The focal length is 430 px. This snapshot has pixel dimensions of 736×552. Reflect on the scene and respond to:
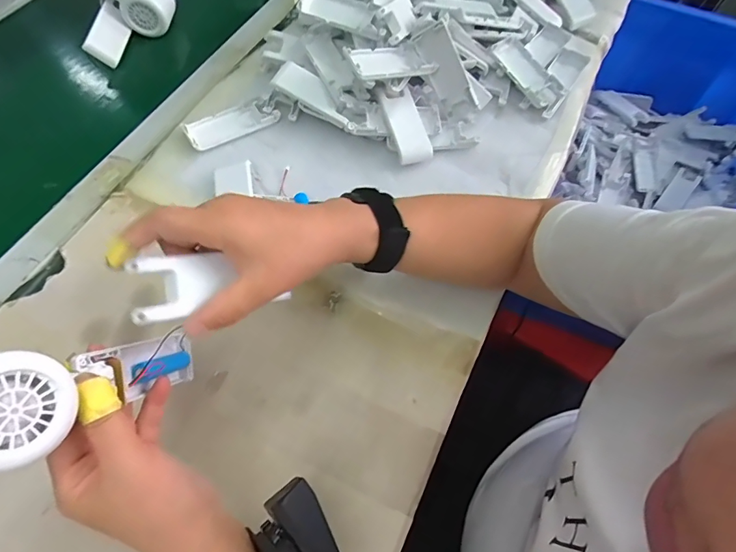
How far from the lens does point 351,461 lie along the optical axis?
1.150 feet

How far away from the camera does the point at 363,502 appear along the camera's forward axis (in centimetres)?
33.8

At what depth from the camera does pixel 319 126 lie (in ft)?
1.642

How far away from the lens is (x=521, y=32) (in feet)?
1.733

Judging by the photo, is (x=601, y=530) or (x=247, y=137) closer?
(x=601, y=530)

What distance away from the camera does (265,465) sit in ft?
1.141

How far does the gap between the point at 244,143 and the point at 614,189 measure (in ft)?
1.938

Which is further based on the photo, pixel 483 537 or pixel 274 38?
pixel 274 38

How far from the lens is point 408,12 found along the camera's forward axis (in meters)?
0.505

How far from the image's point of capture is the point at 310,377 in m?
0.376

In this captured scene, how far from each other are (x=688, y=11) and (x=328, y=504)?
81.5 centimetres

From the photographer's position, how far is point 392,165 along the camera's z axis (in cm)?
47.1

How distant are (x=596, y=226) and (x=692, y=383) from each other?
0.119m

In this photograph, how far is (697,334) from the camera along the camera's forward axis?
22.8 cm

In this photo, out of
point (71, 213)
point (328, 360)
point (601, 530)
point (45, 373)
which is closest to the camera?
point (45, 373)

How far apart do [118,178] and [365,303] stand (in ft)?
0.972

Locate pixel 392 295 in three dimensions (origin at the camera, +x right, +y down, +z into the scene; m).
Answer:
(0.024, 0.019, 0.414)

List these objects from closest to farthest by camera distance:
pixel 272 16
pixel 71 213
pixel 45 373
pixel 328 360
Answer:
pixel 45 373 → pixel 328 360 → pixel 71 213 → pixel 272 16

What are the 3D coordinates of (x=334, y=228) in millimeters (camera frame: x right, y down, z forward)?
(-23, -33, 300)

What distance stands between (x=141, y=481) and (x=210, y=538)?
0.053m

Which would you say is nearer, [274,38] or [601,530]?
[601,530]

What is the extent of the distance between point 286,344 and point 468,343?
164 millimetres

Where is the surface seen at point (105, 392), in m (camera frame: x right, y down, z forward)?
(-0.151, 0.067, 0.249)
